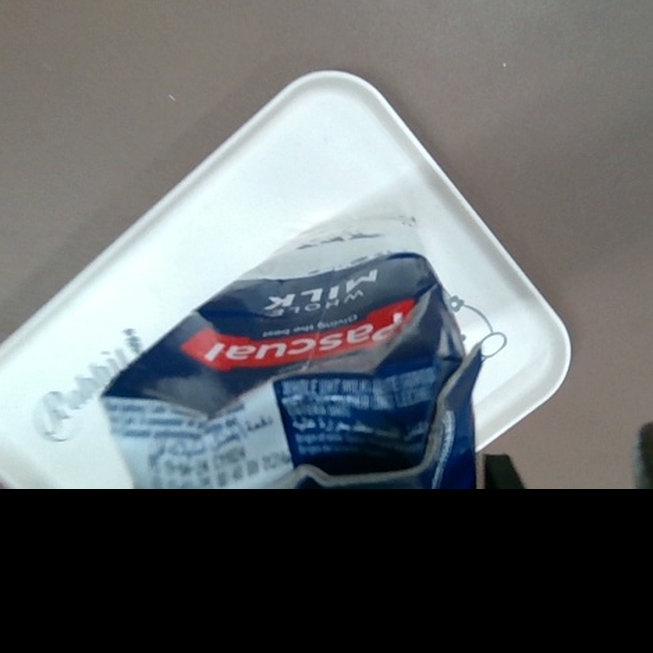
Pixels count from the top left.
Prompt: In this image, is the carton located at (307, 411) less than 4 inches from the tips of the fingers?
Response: Yes.

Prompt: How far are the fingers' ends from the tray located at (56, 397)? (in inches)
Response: 8.4

